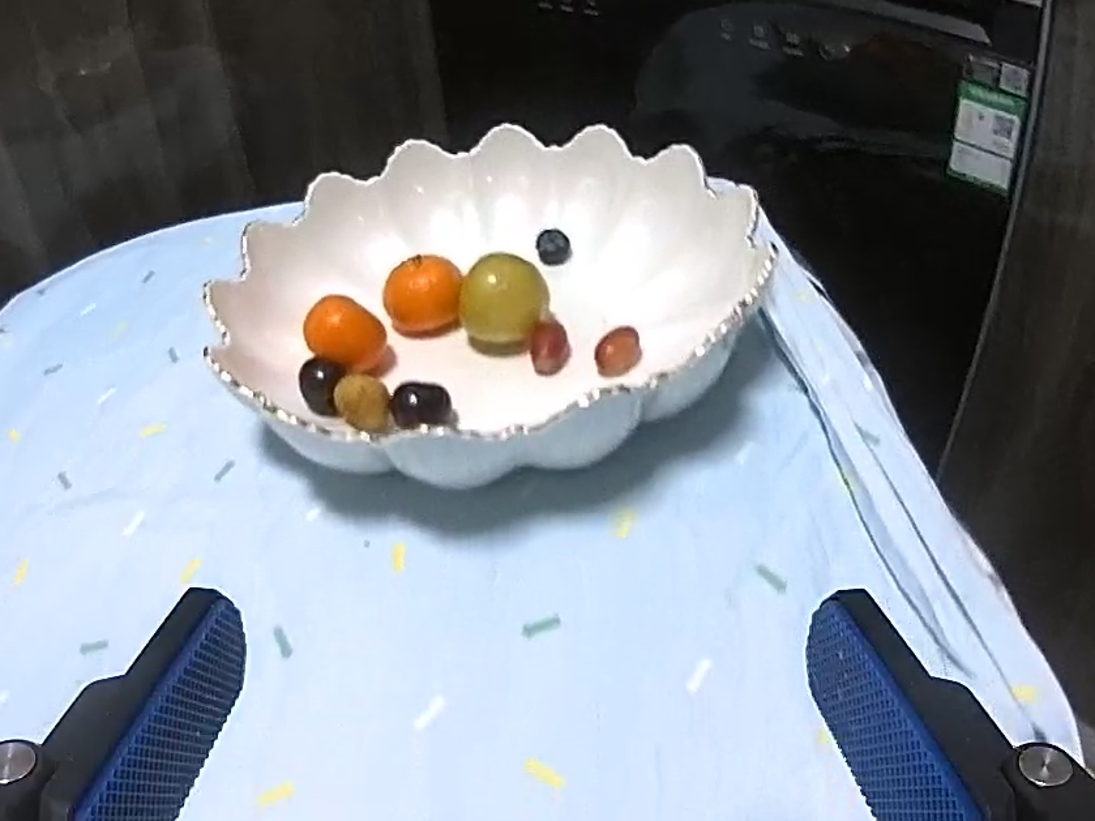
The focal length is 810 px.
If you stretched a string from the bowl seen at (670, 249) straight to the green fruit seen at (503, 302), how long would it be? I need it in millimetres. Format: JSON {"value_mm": 105}
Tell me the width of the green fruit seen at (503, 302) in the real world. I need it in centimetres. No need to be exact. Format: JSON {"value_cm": 4}
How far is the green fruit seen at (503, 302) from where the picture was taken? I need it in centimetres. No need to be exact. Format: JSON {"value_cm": 40}
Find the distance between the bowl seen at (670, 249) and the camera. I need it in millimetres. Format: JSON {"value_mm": 437}
